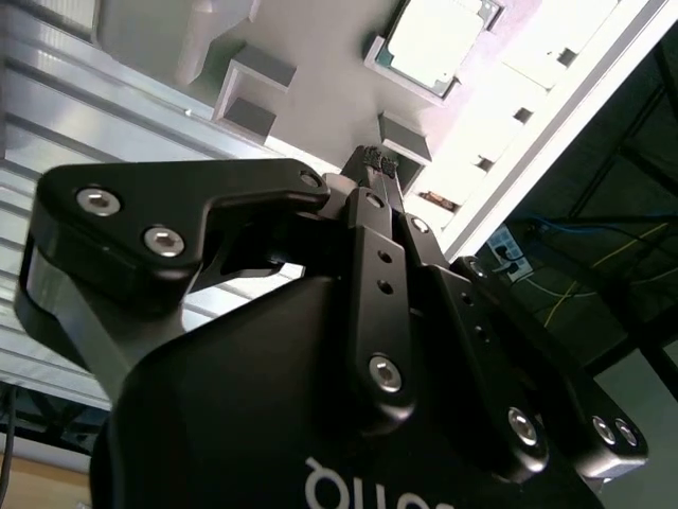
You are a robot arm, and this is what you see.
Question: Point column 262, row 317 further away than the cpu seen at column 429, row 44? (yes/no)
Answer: no

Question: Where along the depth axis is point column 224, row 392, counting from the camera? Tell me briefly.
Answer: The depth is 6.2 cm.

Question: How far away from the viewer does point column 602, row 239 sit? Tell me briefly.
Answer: That's 126.9 cm.

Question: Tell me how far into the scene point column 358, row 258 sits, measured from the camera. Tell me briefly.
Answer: Maybe 9.5 cm.

